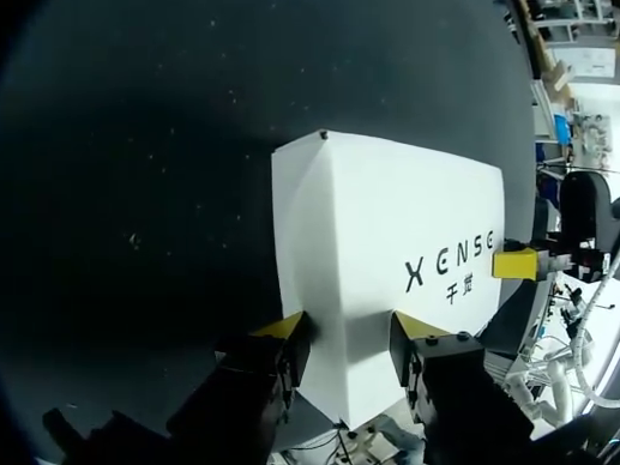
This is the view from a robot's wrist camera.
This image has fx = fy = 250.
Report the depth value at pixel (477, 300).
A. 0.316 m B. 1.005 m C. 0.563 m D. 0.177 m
D
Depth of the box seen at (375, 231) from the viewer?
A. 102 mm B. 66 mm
A
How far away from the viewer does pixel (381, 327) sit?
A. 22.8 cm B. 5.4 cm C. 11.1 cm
C
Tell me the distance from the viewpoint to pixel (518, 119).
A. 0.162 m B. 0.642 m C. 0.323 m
C
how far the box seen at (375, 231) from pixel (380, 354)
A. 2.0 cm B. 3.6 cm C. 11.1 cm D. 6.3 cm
D
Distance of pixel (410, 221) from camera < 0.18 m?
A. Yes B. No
A
